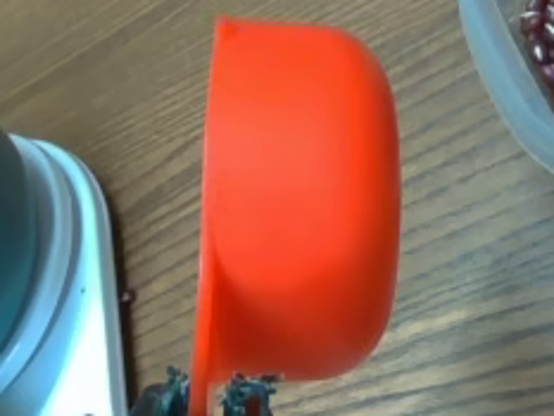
Q1. Looking at this photo, what's the depth of point (34, 383)? (Unit: centimeters) Format: JSON
A1. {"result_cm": 31.9}

Q2. Need depth of point (486, 250) from the camera. (Unit: centimeters) Format: JSON
A2. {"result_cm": 27.2}

Q3. Could you estimate how far point (410, 5) is from the camera? (Unit: centimeters) Format: JSON
A3. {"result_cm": 32.7}

